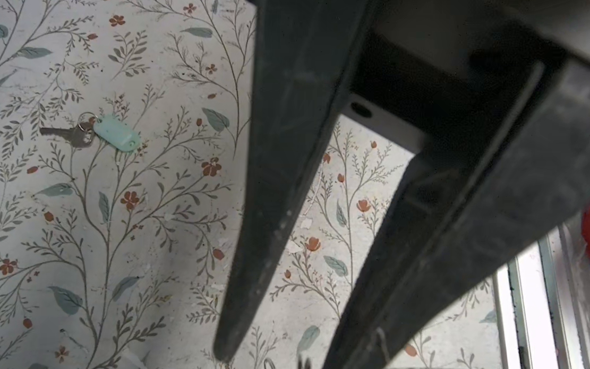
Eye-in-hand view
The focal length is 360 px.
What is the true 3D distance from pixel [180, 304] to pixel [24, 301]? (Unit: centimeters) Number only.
12.4
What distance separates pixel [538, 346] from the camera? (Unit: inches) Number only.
10.5
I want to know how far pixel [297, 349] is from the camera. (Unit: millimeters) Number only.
262
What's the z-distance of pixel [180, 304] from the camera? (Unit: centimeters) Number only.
27.7
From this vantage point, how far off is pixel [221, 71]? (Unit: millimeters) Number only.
387
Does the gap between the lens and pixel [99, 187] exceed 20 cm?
yes
